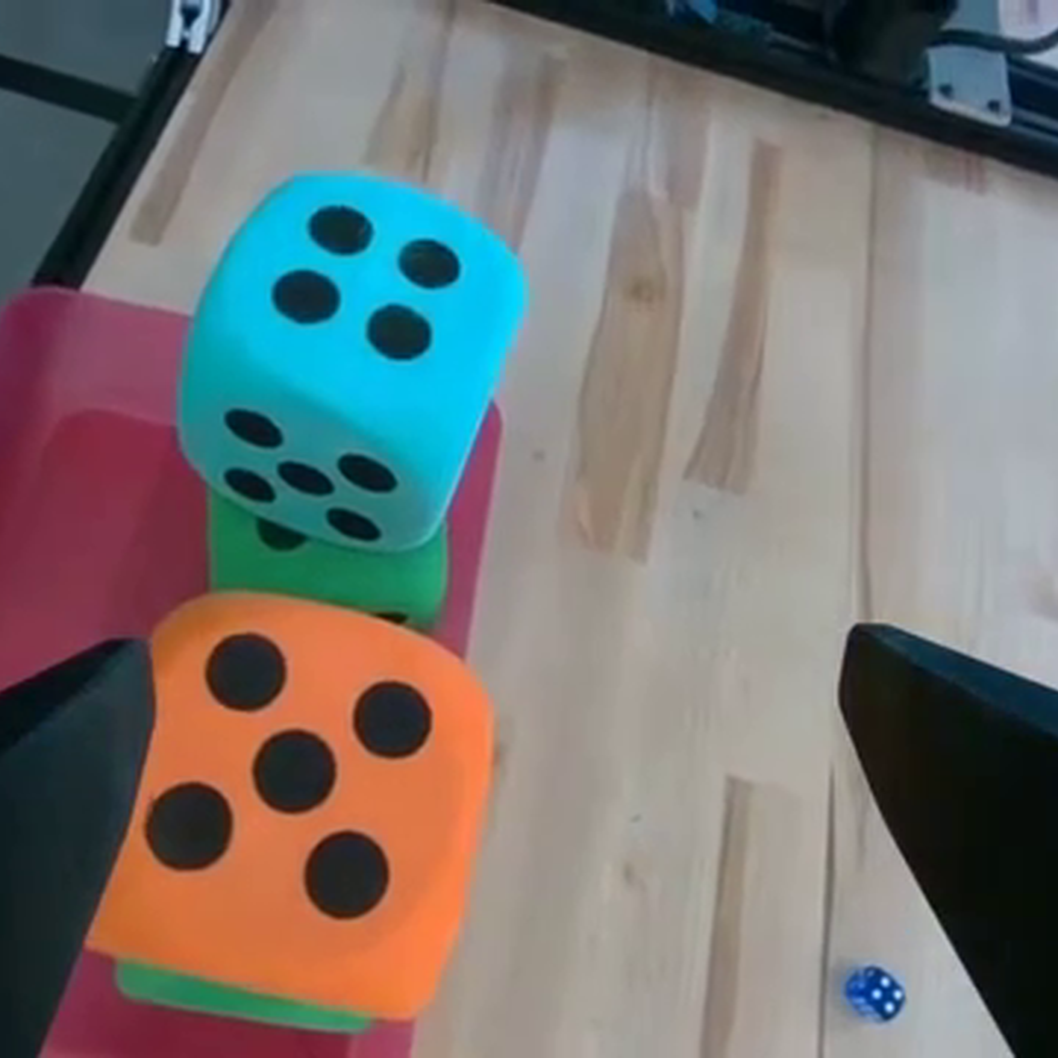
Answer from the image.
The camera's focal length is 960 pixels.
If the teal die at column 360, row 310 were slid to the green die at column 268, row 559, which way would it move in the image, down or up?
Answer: down
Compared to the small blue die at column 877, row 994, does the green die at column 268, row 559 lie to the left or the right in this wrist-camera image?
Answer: left
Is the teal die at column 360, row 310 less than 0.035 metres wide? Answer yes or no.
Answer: no
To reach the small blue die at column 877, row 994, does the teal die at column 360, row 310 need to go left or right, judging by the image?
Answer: right
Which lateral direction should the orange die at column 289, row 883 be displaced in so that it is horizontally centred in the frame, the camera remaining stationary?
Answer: right
